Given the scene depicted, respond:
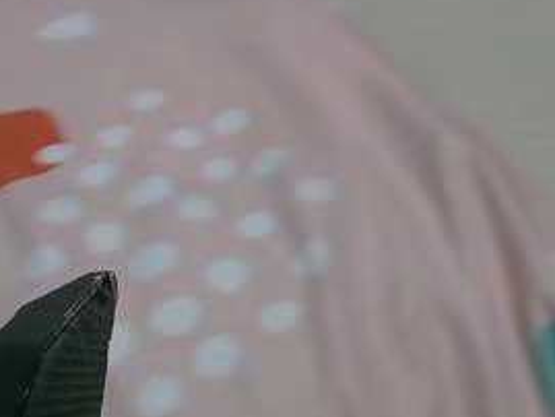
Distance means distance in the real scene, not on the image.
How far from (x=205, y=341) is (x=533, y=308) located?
0.368 feet

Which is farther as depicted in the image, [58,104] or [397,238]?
[58,104]

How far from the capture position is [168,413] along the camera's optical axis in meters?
0.267

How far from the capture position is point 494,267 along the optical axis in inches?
11.53

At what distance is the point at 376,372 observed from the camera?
27.7 centimetres

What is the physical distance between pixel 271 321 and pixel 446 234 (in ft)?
0.233

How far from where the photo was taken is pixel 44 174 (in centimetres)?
31.2

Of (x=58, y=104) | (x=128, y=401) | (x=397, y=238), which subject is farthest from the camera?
(x=58, y=104)

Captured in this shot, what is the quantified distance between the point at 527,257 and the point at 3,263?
0.182 meters

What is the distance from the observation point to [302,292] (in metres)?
0.286

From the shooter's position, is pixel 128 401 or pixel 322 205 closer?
pixel 128 401

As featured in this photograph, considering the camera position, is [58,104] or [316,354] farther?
[58,104]

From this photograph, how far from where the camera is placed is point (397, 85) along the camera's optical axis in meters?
0.346

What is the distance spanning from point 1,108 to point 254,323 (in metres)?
0.141

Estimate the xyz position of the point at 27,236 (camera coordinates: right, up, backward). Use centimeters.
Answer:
(-8.7, -1.0, -29.5)

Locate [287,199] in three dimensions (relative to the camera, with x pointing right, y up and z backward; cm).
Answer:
(0.4, 0.3, -30.5)

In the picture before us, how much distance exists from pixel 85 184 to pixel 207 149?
0.047 meters

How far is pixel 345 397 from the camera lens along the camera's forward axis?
27.4 cm

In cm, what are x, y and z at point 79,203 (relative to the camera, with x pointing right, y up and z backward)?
(-7.1, 0.2, -30.4)

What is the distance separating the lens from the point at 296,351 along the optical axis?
27.7 cm

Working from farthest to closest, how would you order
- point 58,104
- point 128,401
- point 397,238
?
1. point 58,104
2. point 397,238
3. point 128,401

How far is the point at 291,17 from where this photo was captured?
0.382 metres

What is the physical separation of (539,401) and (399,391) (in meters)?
0.048
